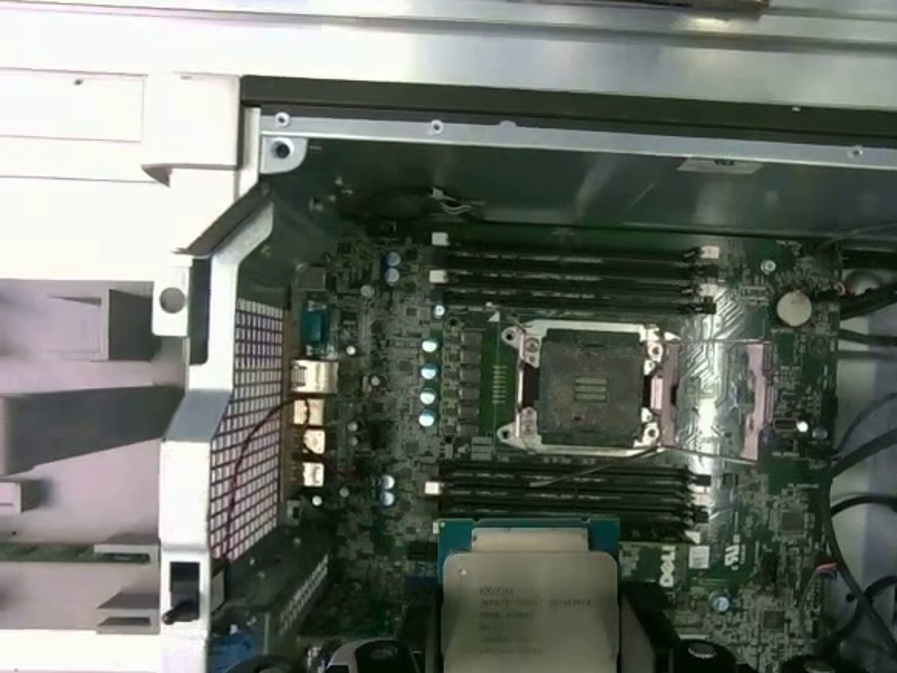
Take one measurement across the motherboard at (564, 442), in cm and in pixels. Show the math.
Real span ≈ 30.0 cm
Endpoints: (292, 426), (826, 459)
Apparent span = √((826 − 292)² + (459 − 426)²) = 535 px
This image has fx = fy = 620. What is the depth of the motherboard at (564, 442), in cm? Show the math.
Depth = focal length × real span / apparent span = 620 × 30.0 / 535 = 34.8 cm
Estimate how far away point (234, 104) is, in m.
0.196
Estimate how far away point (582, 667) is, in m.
0.149
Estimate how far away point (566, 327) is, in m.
0.349
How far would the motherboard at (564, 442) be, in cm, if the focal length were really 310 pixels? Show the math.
Depth = focal length × real span / apparent span = 310 × 30.0 / 535 = 17.4 cm
